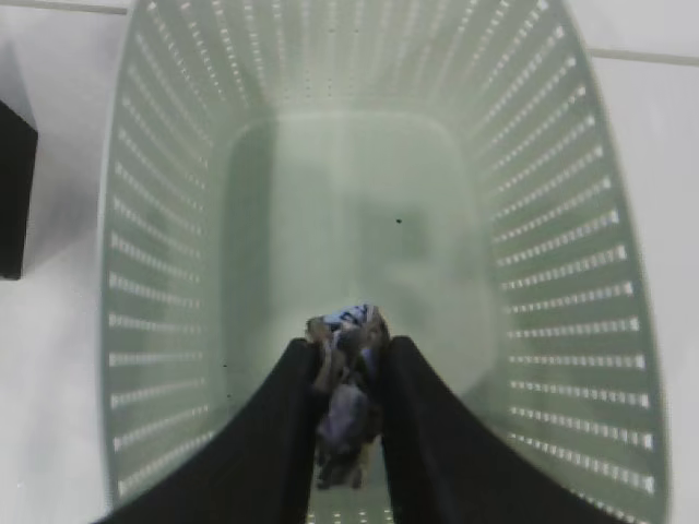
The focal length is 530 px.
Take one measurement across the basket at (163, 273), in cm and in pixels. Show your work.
Actual size ≈ 15.7 cm
Edges: (103, 261), (635, 261)
Size in pixels = 635 - 103 = 532 px
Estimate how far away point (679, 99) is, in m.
0.283
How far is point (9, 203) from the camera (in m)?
0.227
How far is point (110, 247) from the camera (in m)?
0.153
